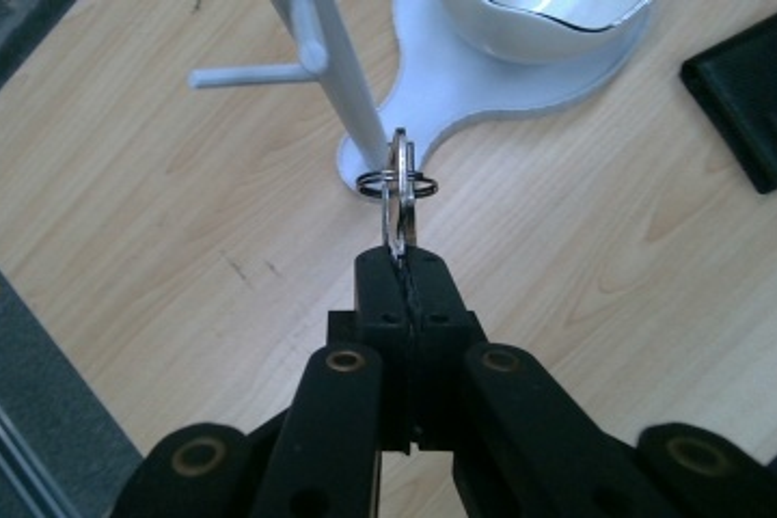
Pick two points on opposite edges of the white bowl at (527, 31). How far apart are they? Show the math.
Real size ≈ 8.8 cm
Edges: (456, 31), (622, 31)
Apparent size = 622 - 456 = 166 px
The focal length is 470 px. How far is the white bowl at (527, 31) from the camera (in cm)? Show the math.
Depth = focal length · real size / apparent size = 470 · 8.8 / 166 = 24.9 cm
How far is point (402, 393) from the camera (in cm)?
8.6
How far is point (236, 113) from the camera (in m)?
0.361
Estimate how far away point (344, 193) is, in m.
0.334
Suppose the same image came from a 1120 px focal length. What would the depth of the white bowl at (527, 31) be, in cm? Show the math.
Depth = focal length · real size / apparent size = 1120 · 8.8 / 166 = 59.4 cm
